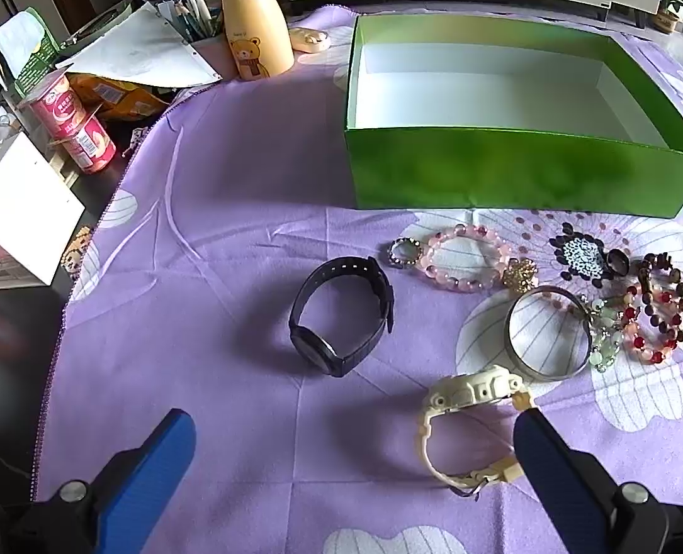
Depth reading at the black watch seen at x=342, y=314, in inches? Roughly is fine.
Roughly 9 inches.
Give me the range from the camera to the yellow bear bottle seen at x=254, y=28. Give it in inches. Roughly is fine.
14 inches.
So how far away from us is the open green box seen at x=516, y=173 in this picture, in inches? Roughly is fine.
I'd say 9 inches.
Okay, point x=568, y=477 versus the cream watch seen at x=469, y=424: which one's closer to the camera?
Point x=568, y=477 is closest.
